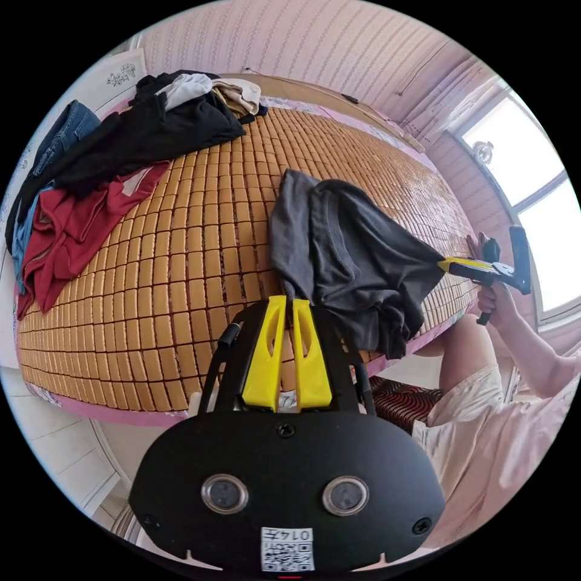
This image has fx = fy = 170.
Operator: is the point at (273,264) behind the point at (365,418) depth-wise
Return a boolean.
Robot: True
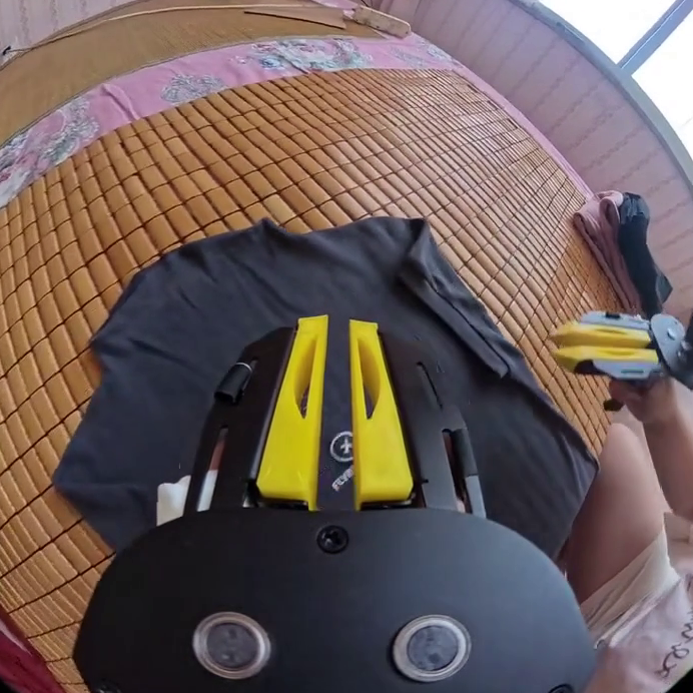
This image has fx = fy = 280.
Operator: is the point at (520,151) behind the point at (267,129) depth-wise
Return a boolean.
Robot: True
